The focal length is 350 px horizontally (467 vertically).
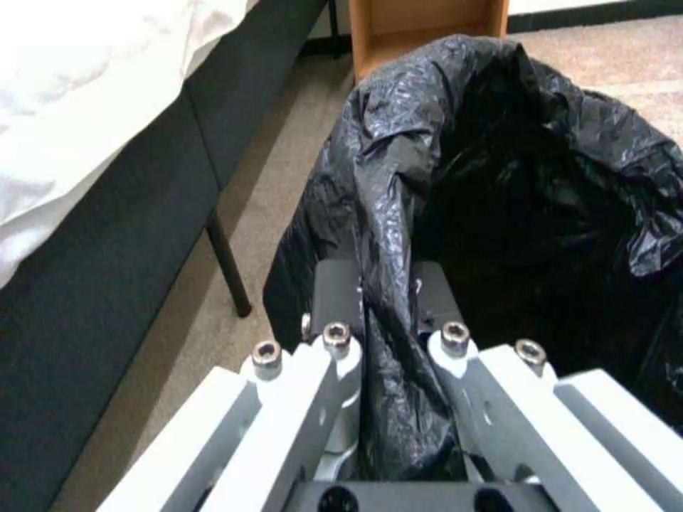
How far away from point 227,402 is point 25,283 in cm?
25.5

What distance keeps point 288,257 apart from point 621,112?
171 mm

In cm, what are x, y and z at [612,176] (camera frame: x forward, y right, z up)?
(17.0, 13.4, 3.0)

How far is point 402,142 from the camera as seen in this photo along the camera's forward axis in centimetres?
10.6

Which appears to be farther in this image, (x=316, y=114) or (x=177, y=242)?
(x=316, y=114)

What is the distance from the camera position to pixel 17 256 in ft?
0.727

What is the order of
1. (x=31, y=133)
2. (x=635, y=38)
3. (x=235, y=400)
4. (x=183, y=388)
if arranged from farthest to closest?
(x=635, y=38), (x=183, y=388), (x=31, y=133), (x=235, y=400)

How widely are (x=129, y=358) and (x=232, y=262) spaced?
0.793 ft

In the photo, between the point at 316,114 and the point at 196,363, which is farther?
the point at 316,114

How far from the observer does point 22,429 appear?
0.789ft

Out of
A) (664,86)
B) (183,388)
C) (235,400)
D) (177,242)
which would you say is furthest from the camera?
(664,86)

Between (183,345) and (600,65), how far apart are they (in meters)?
1.205

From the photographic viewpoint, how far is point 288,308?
167mm

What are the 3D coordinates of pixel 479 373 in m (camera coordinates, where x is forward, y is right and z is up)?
(0.081, 0.033, -0.021)

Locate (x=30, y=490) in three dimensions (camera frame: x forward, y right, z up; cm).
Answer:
(24.7, -22.1, -12.6)

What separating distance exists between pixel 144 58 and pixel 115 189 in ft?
0.308

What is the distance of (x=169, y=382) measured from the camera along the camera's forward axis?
53.7 centimetres

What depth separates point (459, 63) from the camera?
12.6 centimetres

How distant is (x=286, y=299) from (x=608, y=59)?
1.243 m

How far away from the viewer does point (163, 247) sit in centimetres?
37.8

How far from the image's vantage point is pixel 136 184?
0.336m

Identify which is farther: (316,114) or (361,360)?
(316,114)

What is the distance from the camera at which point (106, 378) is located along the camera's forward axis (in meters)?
0.308
